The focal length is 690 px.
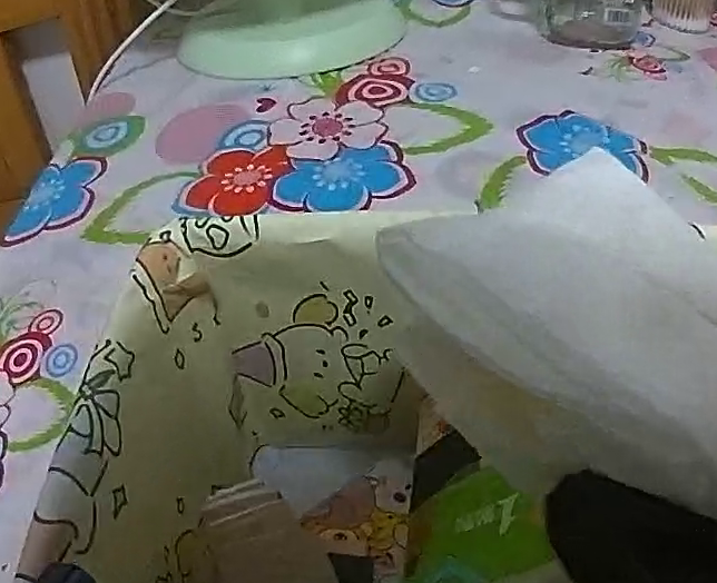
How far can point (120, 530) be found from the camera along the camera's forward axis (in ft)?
0.414

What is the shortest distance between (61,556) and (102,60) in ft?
1.871

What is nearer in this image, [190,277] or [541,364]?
[541,364]

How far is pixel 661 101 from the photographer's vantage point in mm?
417

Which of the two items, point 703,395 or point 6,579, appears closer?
point 703,395

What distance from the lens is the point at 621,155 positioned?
36.1 cm

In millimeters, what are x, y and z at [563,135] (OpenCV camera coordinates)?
(119, -94, 382)

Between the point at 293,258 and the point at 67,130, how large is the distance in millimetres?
596

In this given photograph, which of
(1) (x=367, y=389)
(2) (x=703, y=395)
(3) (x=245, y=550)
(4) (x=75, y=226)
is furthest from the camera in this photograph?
(4) (x=75, y=226)

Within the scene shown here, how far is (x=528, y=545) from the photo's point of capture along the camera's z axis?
127 millimetres

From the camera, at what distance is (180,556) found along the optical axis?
0.490 feet

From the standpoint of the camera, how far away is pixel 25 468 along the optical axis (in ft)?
0.762

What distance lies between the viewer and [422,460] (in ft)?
0.562

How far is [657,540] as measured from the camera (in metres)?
0.077

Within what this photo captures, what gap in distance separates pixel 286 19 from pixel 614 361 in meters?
0.459

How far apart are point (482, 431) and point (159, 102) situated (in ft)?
1.329

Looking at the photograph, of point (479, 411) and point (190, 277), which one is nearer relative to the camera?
point (479, 411)

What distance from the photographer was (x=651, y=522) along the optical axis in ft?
0.259

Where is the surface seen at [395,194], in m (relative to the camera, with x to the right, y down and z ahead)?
(0.019, -0.049, 0.343)

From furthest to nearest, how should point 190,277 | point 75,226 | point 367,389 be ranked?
point 75,226
point 367,389
point 190,277

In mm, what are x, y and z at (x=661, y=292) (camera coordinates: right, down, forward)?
(46, -1, 97)

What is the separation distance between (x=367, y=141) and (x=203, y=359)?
0.236m

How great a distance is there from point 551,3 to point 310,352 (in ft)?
1.307
